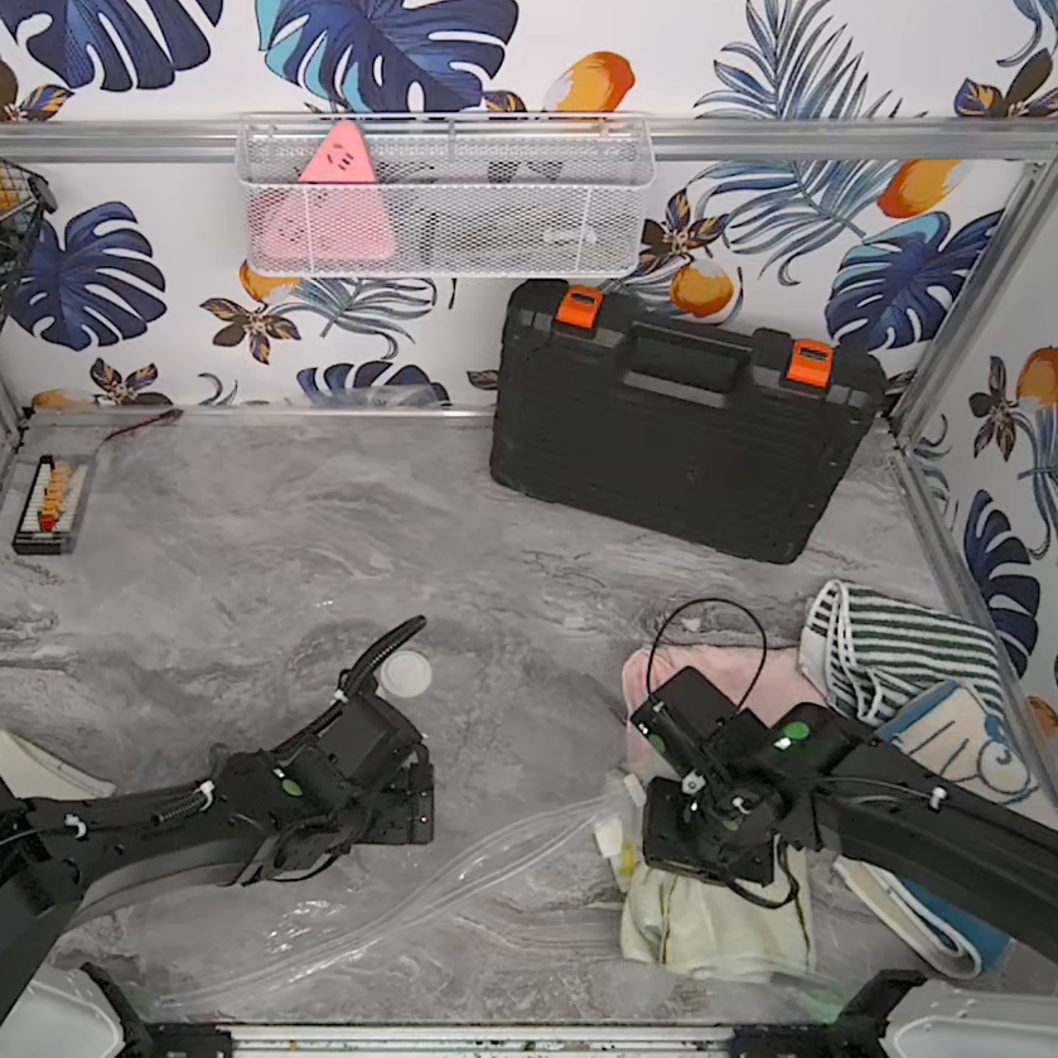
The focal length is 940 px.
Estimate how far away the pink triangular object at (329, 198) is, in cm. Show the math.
Edge pixels: (329, 131), (329, 264)
True size: about 12.3 cm
Apparent size = 264 - 131 = 133 px
Distance from the camera = focal length * true size / apparent size = 940 * 12.3 / 133 = 86.9 cm
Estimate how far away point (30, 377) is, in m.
1.23
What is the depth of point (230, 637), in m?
1.02
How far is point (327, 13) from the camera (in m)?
0.87
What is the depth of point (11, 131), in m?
0.95
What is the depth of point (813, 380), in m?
0.89
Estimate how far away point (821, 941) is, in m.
0.83
